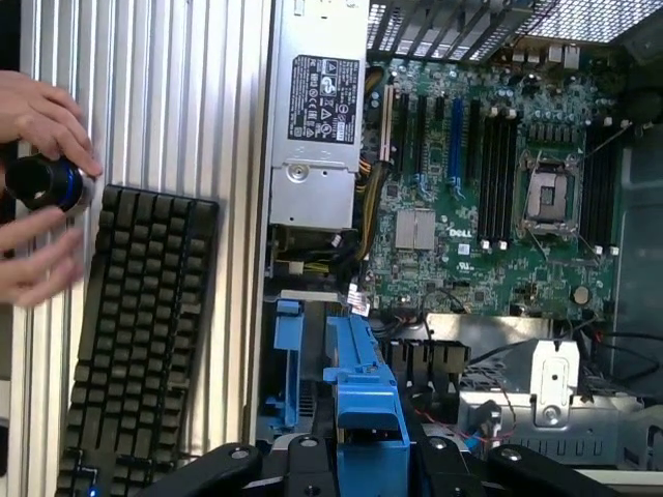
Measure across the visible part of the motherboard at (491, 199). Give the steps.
True size ≈ 28.7 cm
Edge pixels: (486, 314), (497, 66)
Size in pixels = √((497 − 486)² + (314 − 66)²) = 248 px
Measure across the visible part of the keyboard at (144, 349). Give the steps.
True size ≈ 12.5 cm
Edge pixels: (82, 340), (195, 358)
Size in pixels = √((195 − 82)² + (358 − 340)²) = 114 px
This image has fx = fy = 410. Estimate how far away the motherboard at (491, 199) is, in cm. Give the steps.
Distance from the camera = focal length × true size ÷ size in pixels = 410 × 28.7 ÷ 248 = 47.4 cm
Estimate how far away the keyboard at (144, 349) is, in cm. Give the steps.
Distance from the camera = focal length × true size ÷ size in pixels = 410 × 12.5 ÷ 114 = 45.0 cm
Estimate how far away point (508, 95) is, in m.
0.47
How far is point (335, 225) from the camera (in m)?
0.31
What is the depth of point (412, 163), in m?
0.46
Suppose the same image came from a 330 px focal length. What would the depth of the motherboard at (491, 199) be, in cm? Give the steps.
Distance from the camera = focal length × true size ÷ size in pixels = 330 × 28.7 ÷ 248 = 38.2 cm
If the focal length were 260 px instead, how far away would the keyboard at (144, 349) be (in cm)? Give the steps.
Distance from the camera = focal length × true size ÷ size in pixels = 260 × 12.5 ÷ 114 = 28.5 cm
